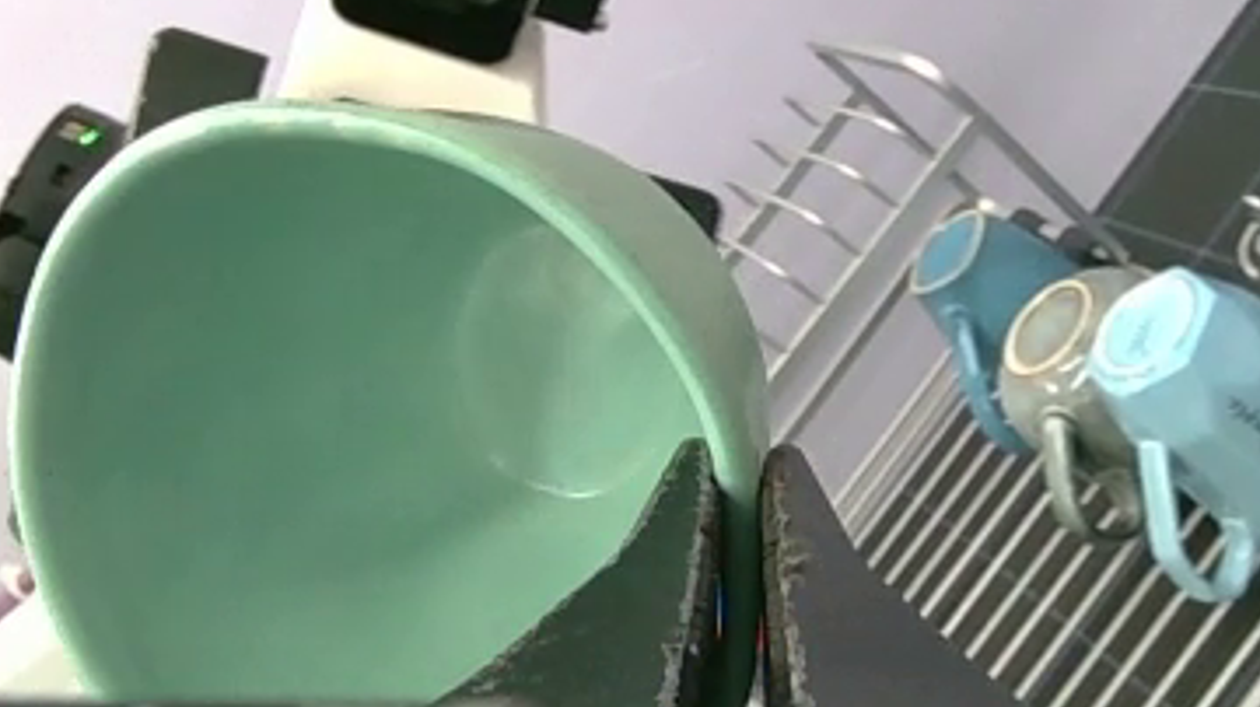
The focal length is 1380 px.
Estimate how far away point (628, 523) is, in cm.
18.6
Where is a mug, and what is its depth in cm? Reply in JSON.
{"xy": [1240, 414], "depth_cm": 52.7}
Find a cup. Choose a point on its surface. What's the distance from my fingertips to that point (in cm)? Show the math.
Where the fingertips would meet: pixel (742, 472), depth ≈ 14.9 cm
Cup: pixel (1048, 393), depth ≈ 62.6 cm
Ahead = object depth - fingertip depth = 62.6 - 14.9 = 47.7 cm
Right of the fingertips ≈ 13.1 cm
Down from the fingertips ≈ 2.2 cm
Total distance = √(ahead² + right² + down²) = √(47.7² + 13.1² + 2.2²) = 49.5 cm
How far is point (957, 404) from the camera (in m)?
0.90
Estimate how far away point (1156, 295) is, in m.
0.55
